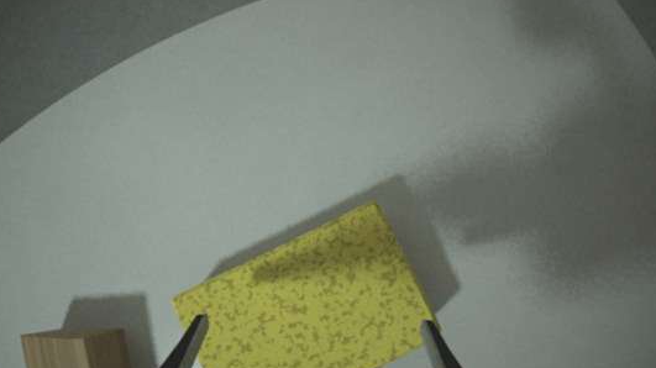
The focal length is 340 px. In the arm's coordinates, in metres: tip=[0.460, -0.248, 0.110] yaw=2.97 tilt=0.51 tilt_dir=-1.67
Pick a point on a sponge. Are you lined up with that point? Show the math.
Sponge: pixel (308, 314)
Where the gripper would land: (317, 317)
Error right in the image ≈ -0.003 m
Error up in the image ≈ 0.001 m
Image right, in the arm's axes = (cos(yaw), sin(yaw)) = (cos(2.97), sin(2.97)) = (-0.985, 0.171)
Image up, in the arm's axes = (-sin(yaw), cos(yaw)) = (-0.171, -0.985)
Move = error right * image right + error up * image up = -0.003 * (-0.985, 0.171) + 0.001 * (-0.171, -0.985) = (0.003, -0.001) m
New position = tip + move = (0.460, -0.248) + (0.003, -0.001) = (0.463, -0.249) m
Length of the move = sqrt(0.003^2 + (-0.001)^2) = 0.003 m
Lined up (within 0.02 m)? 0.003 < 0.02, so yes
